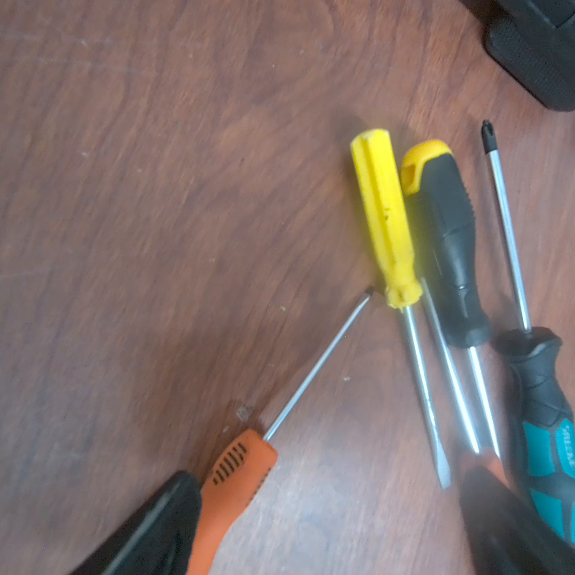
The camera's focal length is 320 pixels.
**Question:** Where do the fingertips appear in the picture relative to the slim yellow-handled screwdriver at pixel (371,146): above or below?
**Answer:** Below

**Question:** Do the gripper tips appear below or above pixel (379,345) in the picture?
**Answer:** Below

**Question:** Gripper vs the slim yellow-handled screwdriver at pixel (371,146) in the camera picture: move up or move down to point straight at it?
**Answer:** Up

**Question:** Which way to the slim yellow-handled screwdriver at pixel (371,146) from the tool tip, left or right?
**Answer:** Right

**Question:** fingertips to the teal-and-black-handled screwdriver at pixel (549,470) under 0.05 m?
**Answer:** No

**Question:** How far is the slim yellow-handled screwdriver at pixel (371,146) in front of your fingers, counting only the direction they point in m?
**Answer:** 0.075 m

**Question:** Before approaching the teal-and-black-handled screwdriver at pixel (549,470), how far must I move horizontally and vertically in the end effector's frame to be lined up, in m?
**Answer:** Right: 0.108 m, down: 0.058 m

